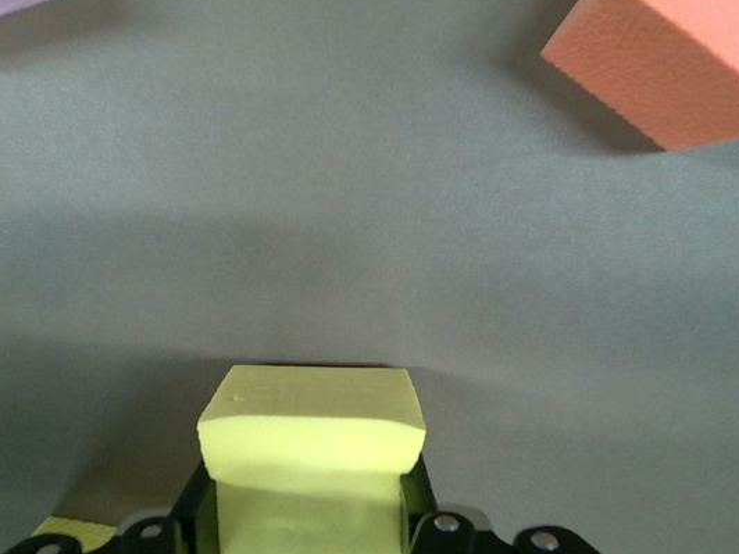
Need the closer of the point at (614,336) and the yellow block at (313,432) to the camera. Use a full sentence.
When the point at (614,336) and the yellow block at (313,432) are compared by distance to the camera, the closer is the yellow block at (313,432).
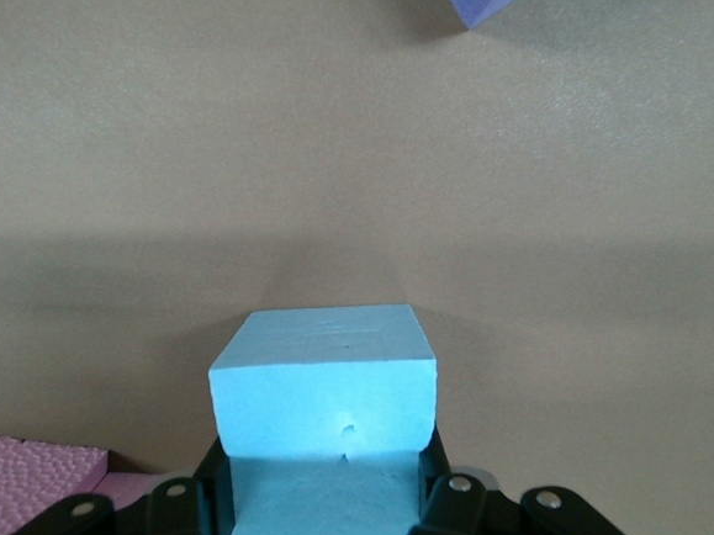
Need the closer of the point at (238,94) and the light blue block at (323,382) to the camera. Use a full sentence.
When the point at (238,94) and the light blue block at (323,382) are compared by distance to the camera, the closer is the light blue block at (323,382).
